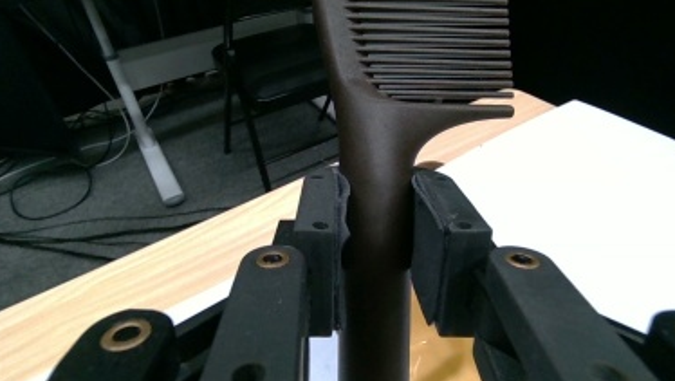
Q1. In this image, which is closer: the dark brown comb at (376, 165) or the cup at (439, 371)?
A1. The dark brown comb.

Q2. In this image, which is closer: point (587, 288) or point (228, 89)?
A2. Point (587, 288).

Q3. In this image, which is closer: point (448, 82) or point (159, 260)?
A3. Point (448, 82).

Q4. In this image, which is closer: point (116, 94) or point (428, 152)?
A4. Point (428, 152).

Q5. i need the depth for point (277, 297)
Write numbers in words.
A5. Six centimetres.

